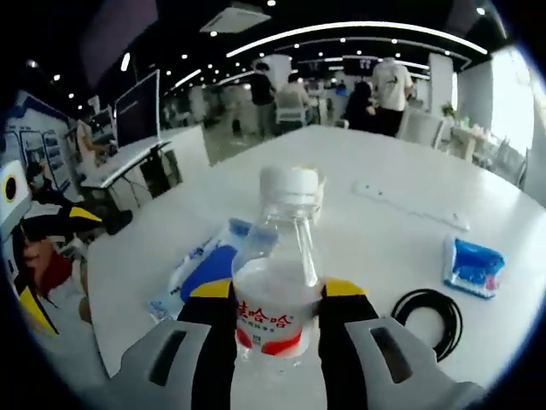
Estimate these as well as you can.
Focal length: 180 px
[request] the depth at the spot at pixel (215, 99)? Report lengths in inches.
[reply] 157.7in
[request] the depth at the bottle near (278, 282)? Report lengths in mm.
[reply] 82mm
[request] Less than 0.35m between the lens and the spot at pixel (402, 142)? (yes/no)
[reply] No
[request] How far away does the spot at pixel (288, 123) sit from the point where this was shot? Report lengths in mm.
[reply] 2757mm
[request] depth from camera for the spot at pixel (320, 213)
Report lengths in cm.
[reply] 31.9cm
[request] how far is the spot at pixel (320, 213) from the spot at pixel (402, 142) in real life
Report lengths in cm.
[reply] 68.2cm
